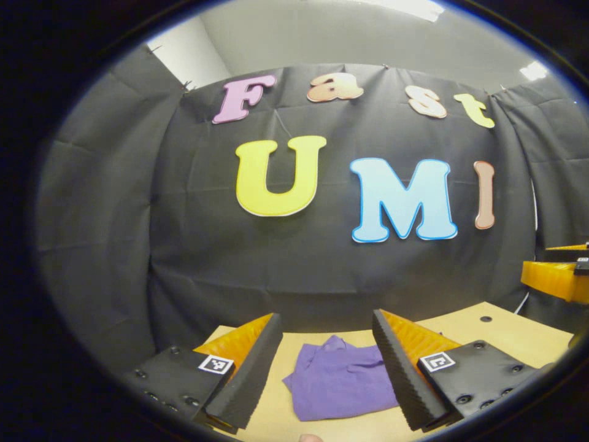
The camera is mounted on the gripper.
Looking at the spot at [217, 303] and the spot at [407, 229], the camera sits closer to the spot at [407, 229].
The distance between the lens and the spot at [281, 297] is 650 mm.
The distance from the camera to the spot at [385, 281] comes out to 587 mm.
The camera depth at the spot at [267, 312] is 661 mm.
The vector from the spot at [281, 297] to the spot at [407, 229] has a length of 512 mm.
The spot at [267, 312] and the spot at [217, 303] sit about 231 mm from each other.
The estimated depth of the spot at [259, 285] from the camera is 672 mm.
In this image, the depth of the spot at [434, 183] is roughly 555 mm.
